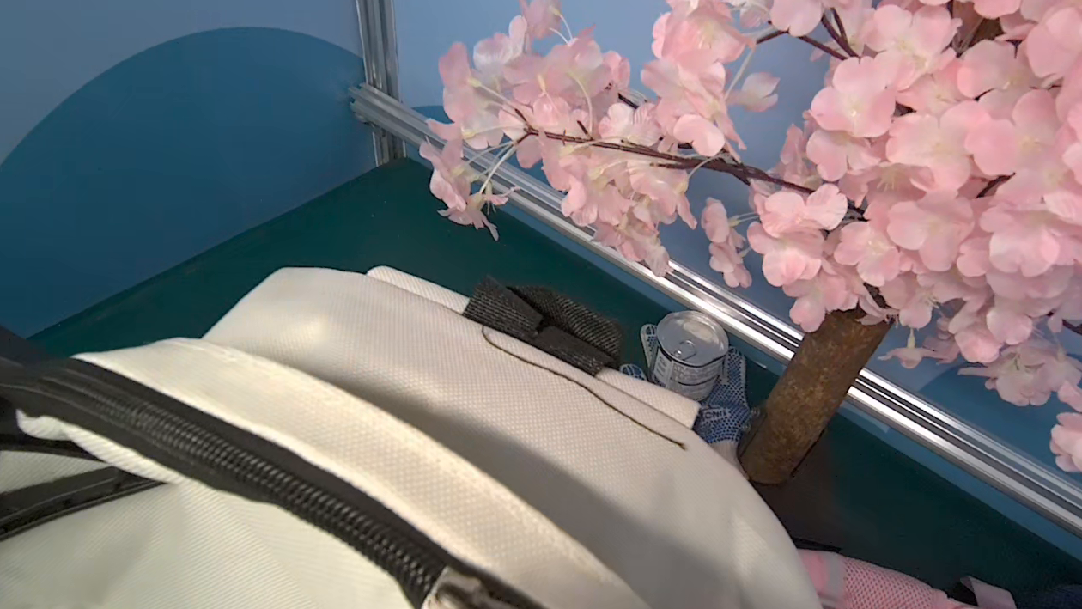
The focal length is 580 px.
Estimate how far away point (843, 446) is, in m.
0.65
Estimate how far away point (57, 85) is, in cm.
54.8
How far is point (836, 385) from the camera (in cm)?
48.3
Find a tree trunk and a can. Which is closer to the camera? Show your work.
Tree trunk: pixel (835, 350), depth ≈ 46.0 cm
Can: pixel (687, 364), depth ≈ 61.7 cm
Compare the depths: 46.0 < 61.7
Closer to the camera: tree trunk
